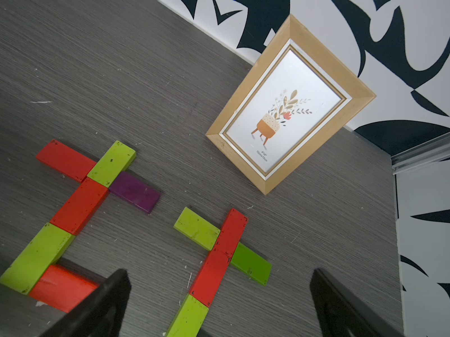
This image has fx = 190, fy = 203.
Query: side-to-side offset of the lime green building block near 186,325 from fingertips
[centimetres]
Result: left 4.4
Query: how much left or right till im lined up with the purple block near 127,187
[centimetres]
Result: left 12.8
Query: What's the end-effector-frame vertical offset between the gripper's line and the lime green building block near 186,325, in centimetres?
Result: down 15.6
